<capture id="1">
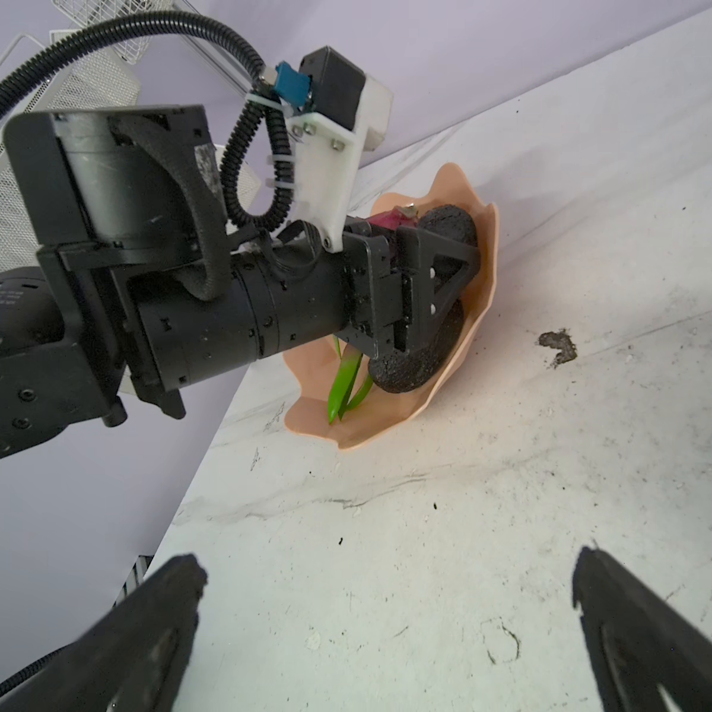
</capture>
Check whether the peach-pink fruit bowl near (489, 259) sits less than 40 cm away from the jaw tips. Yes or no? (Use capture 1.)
Yes
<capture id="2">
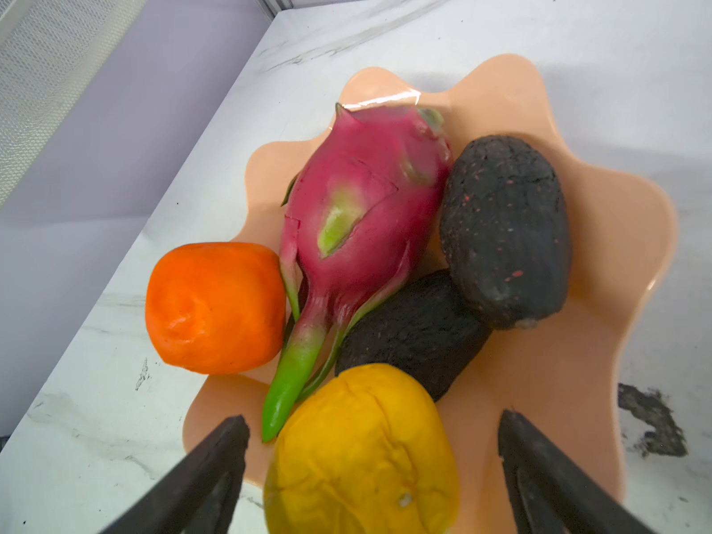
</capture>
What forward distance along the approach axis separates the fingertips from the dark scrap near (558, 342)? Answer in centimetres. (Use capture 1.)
18.8
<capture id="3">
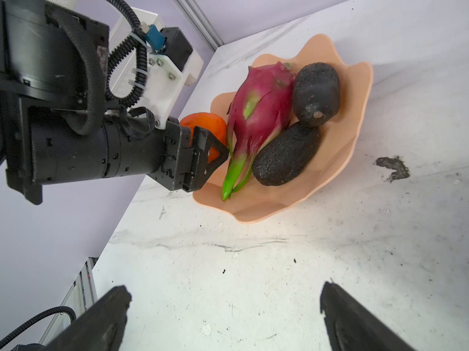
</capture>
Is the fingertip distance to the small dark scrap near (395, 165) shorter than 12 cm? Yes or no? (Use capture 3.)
No
